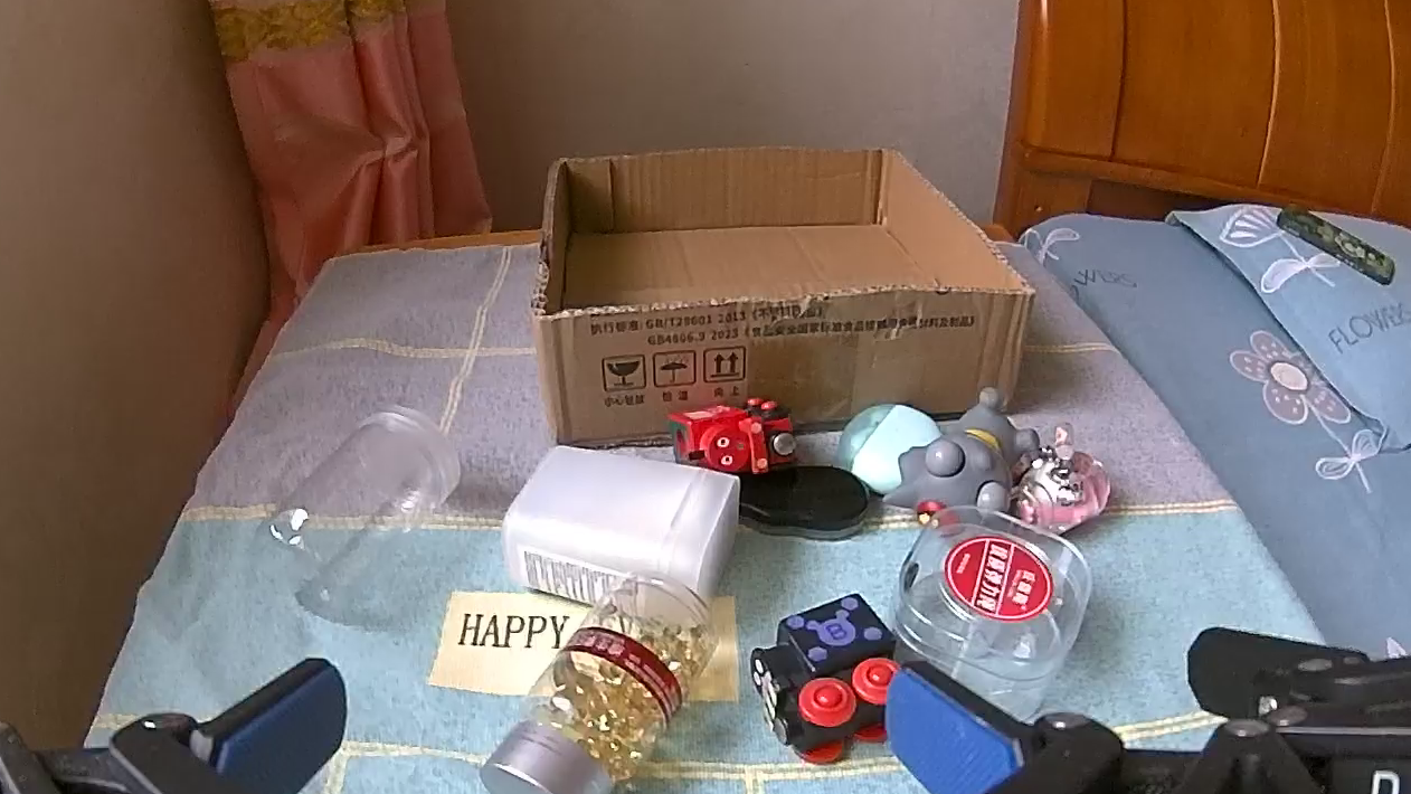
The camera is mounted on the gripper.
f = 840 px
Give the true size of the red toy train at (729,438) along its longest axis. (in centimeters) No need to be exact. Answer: ~5cm
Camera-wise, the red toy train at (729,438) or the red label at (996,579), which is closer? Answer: The red label
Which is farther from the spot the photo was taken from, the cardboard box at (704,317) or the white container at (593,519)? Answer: The cardboard box
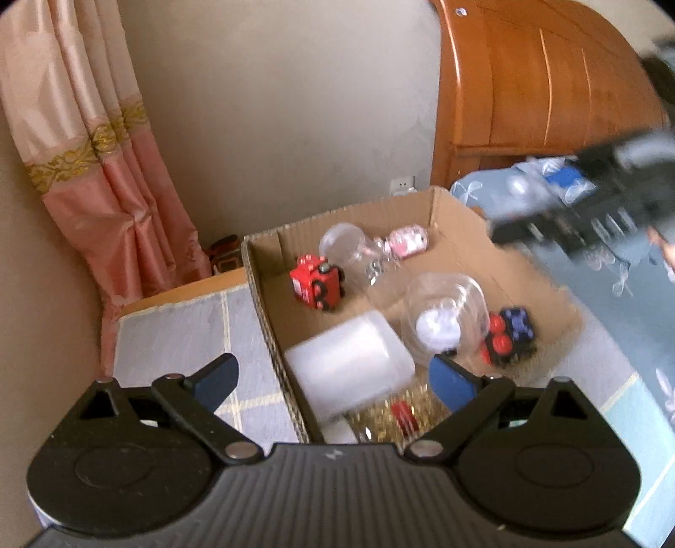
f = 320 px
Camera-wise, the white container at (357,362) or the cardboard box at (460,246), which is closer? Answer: The white container
